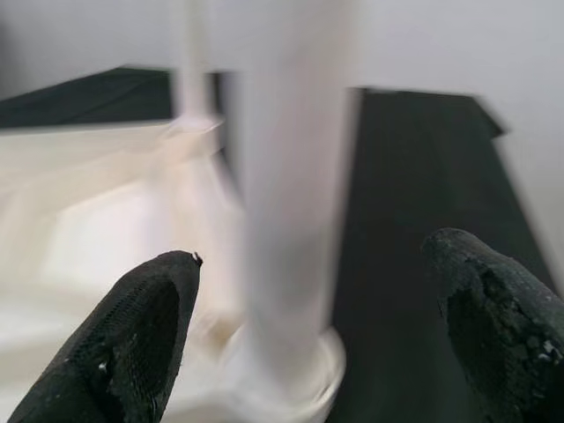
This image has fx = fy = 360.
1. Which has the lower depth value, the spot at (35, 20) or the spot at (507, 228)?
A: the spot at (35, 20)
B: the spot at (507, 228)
B
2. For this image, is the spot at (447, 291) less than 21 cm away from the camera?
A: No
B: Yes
B
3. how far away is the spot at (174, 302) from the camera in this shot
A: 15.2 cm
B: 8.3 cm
B
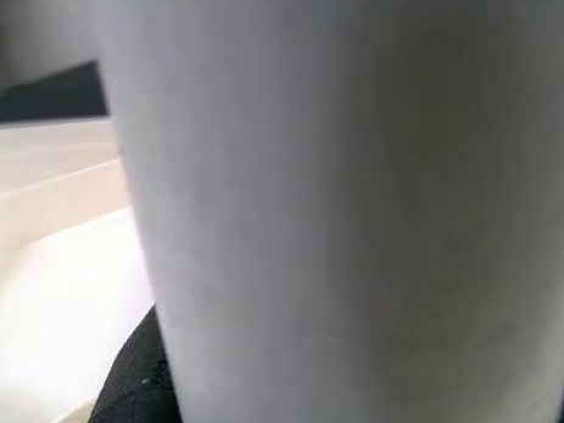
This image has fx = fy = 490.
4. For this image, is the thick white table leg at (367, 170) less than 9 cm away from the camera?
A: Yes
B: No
A
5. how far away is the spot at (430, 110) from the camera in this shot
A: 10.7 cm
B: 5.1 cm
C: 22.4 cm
B
